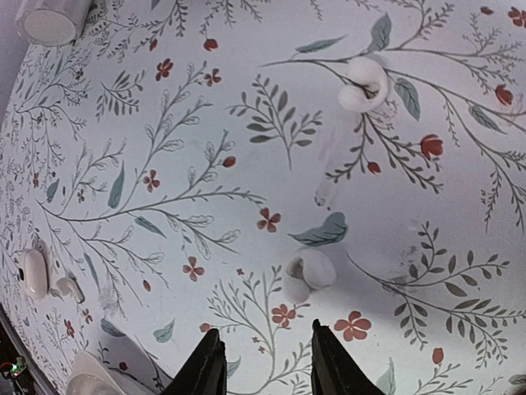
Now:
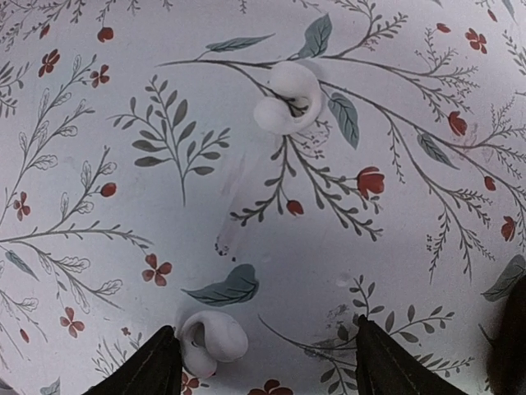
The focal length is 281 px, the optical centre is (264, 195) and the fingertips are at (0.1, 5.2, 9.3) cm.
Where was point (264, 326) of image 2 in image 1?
[351, 263]
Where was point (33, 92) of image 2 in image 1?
[153, 93]
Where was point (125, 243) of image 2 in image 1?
[243, 201]
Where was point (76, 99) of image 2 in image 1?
[195, 96]
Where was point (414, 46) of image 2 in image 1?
[461, 31]
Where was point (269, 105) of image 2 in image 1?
[349, 91]
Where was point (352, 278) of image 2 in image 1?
[420, 224]
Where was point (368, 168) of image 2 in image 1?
[429, 135]
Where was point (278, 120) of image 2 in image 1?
[356, 102]
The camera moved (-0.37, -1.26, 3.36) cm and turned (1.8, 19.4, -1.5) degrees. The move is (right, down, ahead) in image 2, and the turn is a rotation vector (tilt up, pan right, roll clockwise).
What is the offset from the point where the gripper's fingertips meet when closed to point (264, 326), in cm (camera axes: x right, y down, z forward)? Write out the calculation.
In image 1: (351, 263)
Lens distortion: too large to triangulate
Depth by eye ≈ 9.7 cm
Right of the camera ≈ 0.0 cm
Down from the camera ≈ 4.9 cm
Offset = (right, down, depth) − fingertips = (0.0, 4.9, 9.7) − (0.1, 5.2, 9.3) = (-0.1, -0.3, 0.4) cm
Between the fingers? yes
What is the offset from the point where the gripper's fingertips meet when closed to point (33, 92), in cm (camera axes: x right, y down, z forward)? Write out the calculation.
In image 1: (153, 93)
Lens distortion: too large to triangulate
Depth by eye ≈ 11.0 cm
Right of the camera ≈ -12.6 cm
Down from the camera ≈ -5.6 cm
Offset = (right, down, depth) − fingertips = (-12.6, -5.6, 11.0) − (0.1, 5.2, 9.3) = (-12.7, -10.8, 1.7) cm
Between the fingers? no
